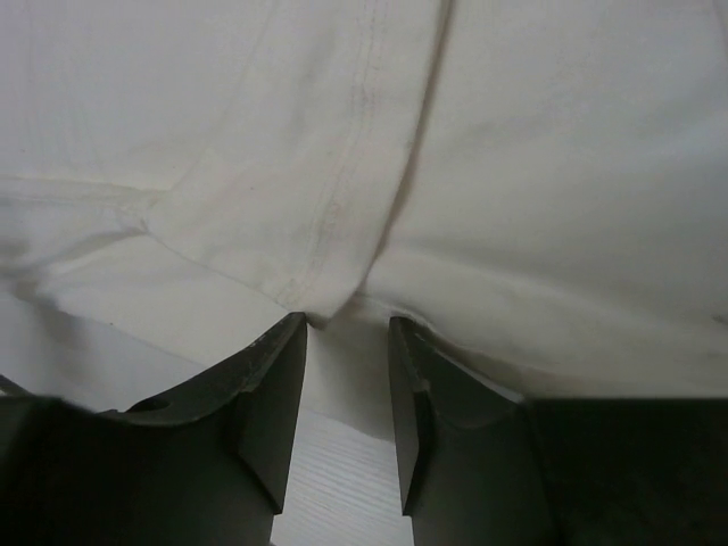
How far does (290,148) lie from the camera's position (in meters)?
0.152

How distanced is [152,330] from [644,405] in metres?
0.260

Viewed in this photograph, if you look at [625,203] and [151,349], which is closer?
[625,203]

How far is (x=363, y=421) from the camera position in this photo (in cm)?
17.5

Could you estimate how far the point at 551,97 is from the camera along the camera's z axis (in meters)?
0.102

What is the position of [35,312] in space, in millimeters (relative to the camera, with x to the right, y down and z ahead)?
(-287, 28, 385)

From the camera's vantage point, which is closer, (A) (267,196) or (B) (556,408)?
(B) (556,408)

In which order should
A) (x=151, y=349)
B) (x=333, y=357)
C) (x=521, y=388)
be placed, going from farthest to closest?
(x=151, y=349) > (x=333, y=357) > (x=521, y=388)

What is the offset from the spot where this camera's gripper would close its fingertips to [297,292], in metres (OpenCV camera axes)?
(-0.018, -0.012, 0.016)

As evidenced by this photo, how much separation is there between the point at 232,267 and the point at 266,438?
98 millimetres

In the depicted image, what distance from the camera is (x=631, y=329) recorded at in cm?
10.3

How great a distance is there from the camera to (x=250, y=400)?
85 mm

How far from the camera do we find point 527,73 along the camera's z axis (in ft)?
0.338

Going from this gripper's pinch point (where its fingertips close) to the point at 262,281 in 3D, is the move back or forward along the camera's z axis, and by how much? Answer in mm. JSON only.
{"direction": "forward", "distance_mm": 26}

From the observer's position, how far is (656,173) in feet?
0.307

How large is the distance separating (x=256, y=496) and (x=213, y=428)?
34mm

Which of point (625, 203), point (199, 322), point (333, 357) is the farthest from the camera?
point (199, 322)

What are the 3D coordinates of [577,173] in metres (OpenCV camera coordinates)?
(0.049, -0.025, 0.103)

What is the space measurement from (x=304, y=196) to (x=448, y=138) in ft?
0.185

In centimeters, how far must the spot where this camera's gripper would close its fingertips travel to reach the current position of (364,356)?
1.8

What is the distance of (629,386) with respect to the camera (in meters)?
0.106

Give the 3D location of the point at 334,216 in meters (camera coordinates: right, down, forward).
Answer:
(-0.010, -0.021, 0.148)

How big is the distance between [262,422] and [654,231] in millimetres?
94

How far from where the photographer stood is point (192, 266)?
0.211 m

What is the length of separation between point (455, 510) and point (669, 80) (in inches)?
3.58

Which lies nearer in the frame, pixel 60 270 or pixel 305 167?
pixel 305 167

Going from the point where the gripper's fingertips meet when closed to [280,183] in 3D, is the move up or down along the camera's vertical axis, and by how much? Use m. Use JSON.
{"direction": "up", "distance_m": 0.051}
